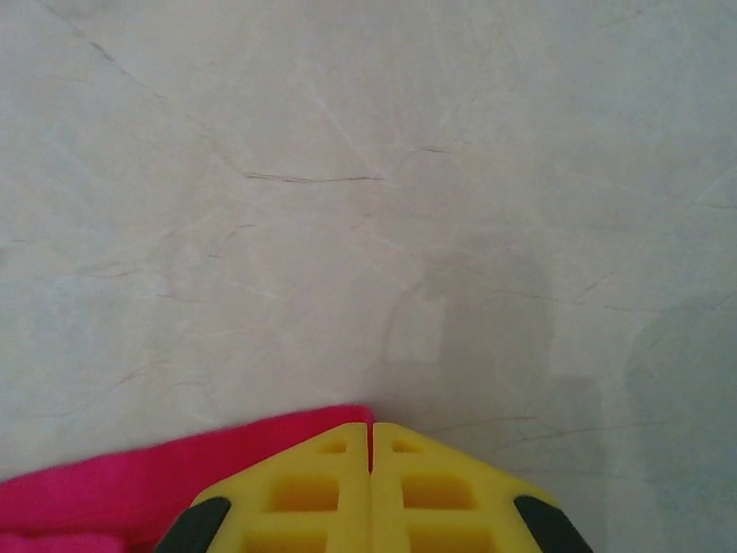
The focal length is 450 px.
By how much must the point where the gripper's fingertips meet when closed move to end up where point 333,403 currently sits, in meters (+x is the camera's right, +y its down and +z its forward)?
(-0.009, -0.005, 0.017)

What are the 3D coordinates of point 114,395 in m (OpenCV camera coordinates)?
(-0.069, 0.033, 0.125)

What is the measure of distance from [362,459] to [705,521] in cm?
7.4

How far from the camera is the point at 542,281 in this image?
0.324 feet

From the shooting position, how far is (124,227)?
0.125m

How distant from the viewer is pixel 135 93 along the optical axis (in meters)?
0.124

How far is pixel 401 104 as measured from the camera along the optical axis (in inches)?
4.19

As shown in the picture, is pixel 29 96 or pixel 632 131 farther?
pixel 29 96

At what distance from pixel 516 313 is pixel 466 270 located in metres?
0.014

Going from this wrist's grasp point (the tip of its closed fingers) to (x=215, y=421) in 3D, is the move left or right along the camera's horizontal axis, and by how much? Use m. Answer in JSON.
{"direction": "left", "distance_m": 0.040}

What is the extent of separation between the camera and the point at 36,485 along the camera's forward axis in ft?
0.427

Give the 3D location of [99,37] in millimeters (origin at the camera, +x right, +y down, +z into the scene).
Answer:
(-75, -68, 127)

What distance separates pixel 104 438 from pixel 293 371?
0.200 ft

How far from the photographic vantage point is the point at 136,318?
12.4cm

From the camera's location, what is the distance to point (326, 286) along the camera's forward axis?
0.111 meters

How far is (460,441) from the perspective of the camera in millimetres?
103

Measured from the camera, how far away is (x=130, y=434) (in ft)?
0.407

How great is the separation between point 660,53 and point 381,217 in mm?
68

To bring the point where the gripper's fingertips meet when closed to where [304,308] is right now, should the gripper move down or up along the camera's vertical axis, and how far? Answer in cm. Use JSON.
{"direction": "up", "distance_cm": 2.8}

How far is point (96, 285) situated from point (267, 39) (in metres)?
0.082

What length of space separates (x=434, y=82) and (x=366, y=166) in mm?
25

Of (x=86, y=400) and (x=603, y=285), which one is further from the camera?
(x=86, y=400)

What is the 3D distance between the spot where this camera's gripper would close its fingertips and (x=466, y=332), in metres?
0.033

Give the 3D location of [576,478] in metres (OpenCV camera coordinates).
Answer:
(0.046, 0.043, 0.097)

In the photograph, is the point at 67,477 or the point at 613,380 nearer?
the point at 613,380
